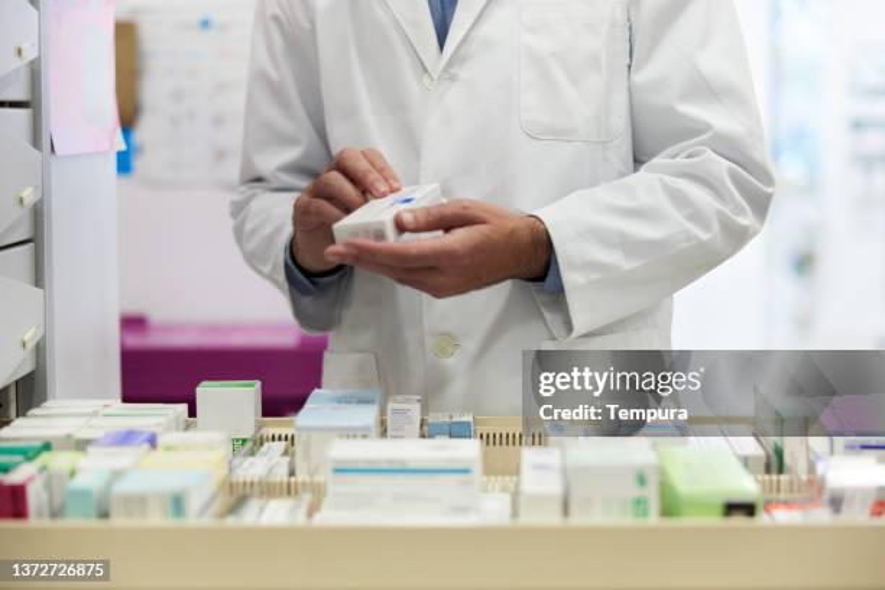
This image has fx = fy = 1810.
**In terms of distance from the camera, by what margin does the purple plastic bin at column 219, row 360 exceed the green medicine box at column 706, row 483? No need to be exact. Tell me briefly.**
Close to 208 cm.

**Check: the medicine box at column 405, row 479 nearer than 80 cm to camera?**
nope

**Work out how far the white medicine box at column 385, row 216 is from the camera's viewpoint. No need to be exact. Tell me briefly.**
Its depth is about 157 cm.

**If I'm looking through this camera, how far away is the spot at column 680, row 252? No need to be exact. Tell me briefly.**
Estimated at 173 cm.

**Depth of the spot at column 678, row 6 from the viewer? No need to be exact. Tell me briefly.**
178 cm.

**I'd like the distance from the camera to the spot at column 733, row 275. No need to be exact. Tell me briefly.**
340 cm, roughly.

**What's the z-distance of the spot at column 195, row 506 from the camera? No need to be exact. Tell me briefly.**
Around 135 cm.

